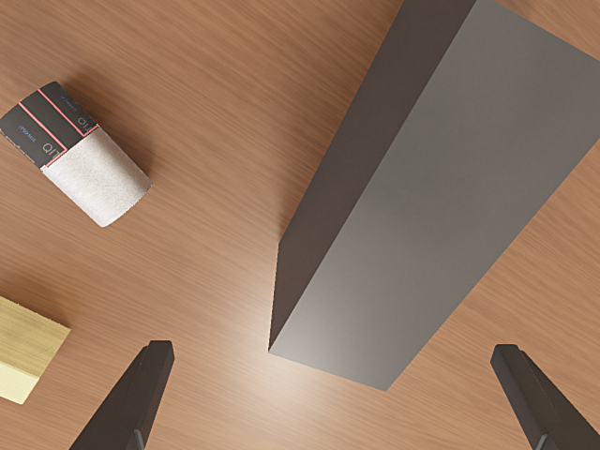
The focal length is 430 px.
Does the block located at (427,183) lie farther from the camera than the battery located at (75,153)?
no
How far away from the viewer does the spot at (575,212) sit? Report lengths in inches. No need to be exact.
Roughly 9in.
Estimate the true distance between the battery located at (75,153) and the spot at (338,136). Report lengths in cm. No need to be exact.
roughly 12cm
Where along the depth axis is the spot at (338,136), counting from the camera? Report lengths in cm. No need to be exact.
It's about 20cm away.
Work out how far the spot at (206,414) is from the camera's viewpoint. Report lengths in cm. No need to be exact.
Roughly 33cm.
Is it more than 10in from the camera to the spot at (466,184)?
no
